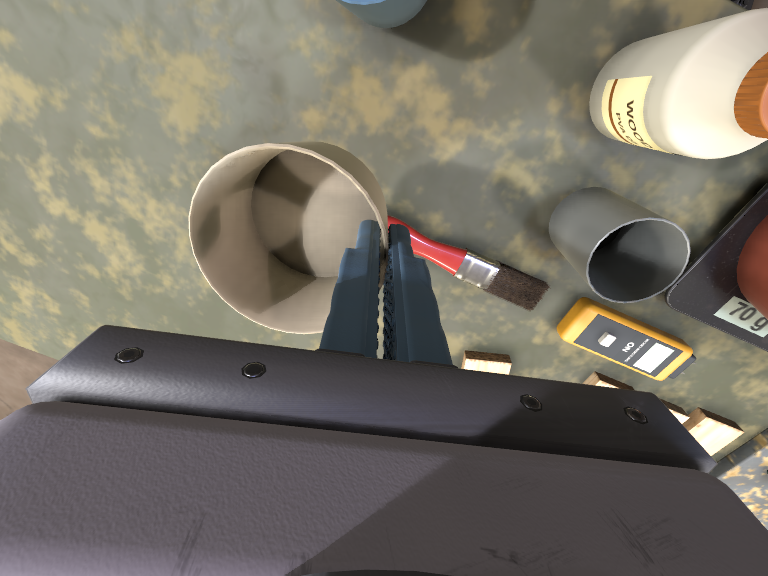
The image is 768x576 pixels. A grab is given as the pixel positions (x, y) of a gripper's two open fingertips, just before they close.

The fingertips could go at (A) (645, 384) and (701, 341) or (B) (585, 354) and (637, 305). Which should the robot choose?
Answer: B

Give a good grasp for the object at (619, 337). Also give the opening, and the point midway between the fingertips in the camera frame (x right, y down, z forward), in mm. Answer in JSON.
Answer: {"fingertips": [[601, 359], [647, 311]], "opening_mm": 71, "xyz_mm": [262, 53, 386]}

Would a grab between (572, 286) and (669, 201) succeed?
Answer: Yes

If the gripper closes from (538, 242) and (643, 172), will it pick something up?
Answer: No

